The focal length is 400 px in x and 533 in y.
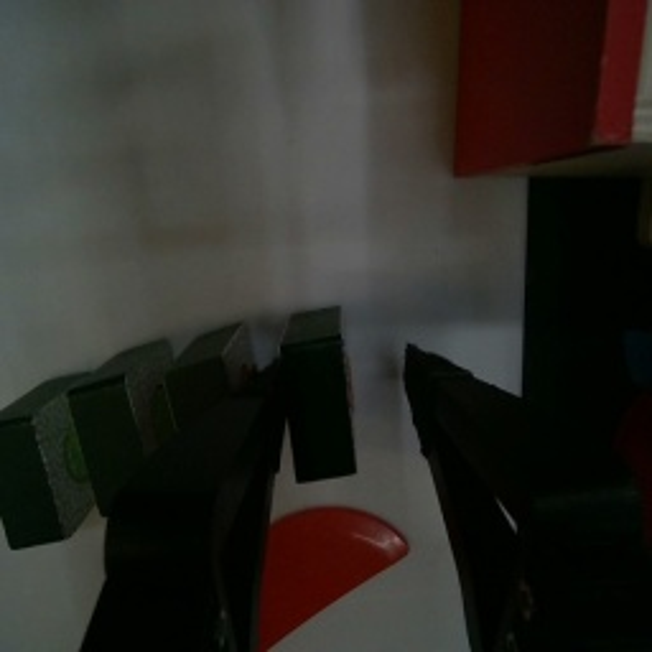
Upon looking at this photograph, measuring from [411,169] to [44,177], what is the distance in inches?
5.65

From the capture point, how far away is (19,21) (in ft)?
0.481

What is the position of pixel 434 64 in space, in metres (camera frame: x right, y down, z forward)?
(0.039, -0.073, 0.147)

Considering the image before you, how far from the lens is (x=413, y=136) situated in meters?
0.151

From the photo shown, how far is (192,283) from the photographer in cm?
16.1

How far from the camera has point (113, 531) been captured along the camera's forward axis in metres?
0.070

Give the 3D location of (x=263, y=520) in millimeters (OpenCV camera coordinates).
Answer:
(-18, 41, 111)

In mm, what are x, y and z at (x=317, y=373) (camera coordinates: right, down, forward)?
(-4, 11, 130)

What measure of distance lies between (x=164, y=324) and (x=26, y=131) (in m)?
0.075

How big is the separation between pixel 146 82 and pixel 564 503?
0.541ft

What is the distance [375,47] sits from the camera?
147 mm

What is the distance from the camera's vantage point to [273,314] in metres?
0.164

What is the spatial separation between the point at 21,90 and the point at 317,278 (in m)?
0.124

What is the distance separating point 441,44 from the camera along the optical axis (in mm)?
146

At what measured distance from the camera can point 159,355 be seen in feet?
0.519

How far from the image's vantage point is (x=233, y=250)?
0.523 feet

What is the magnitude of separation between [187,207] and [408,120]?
9.0cm

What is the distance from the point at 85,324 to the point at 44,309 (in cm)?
1.7
